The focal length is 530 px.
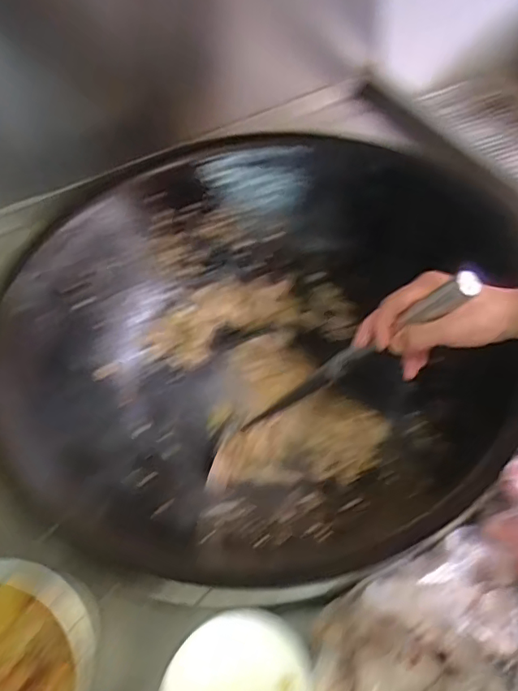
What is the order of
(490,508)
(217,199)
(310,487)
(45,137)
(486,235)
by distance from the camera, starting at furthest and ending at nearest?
(45,137) → (217,199) → (486,235) → (310,487) → (490,508)

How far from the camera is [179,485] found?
86.4 cm

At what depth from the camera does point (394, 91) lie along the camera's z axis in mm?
1246

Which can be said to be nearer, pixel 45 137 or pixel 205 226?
pixel 205 226

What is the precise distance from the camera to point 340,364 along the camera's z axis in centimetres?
60.9

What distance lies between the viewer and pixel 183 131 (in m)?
1.25

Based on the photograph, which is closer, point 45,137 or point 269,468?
point 269,468

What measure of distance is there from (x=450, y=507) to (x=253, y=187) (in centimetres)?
73.8

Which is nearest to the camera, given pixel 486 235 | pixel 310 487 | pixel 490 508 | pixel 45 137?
pixel 490 508

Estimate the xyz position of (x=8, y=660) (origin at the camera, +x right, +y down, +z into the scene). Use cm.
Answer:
(-23.8, 30.3, 50.7)

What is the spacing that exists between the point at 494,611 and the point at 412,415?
0.41 metres

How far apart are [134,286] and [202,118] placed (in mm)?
426

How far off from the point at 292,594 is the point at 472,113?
1.24 metres

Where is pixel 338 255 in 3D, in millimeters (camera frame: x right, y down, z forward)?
(165, -177, 1097)

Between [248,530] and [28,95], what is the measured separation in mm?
1052

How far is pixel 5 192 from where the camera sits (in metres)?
1.41

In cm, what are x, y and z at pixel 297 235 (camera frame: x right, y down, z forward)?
(8.3, -21.6, 110.5)

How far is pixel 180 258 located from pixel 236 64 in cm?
42.2

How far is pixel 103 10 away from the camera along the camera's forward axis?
1.07 metres

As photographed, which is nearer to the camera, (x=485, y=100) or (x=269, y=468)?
(x=269, y=468)

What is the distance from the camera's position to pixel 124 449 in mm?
878

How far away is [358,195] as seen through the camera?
41.45 inches

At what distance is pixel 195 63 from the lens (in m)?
1.15
